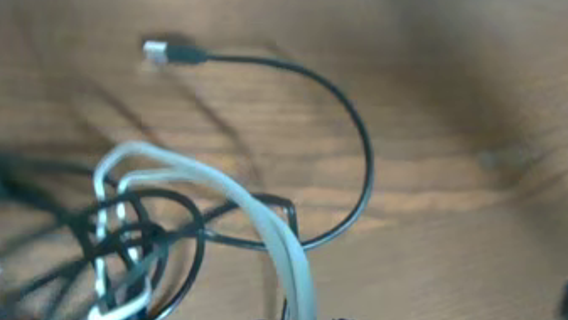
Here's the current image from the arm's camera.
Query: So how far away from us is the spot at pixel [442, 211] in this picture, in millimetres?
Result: 423 mm
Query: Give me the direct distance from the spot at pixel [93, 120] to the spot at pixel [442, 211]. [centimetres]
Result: 26 cm
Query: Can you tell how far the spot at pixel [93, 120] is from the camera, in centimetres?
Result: 31 cm
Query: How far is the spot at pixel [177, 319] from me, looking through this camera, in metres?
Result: 0.31 m
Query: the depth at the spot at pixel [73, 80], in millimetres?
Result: 305 mm
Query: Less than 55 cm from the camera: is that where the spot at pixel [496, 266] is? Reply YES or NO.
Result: YES
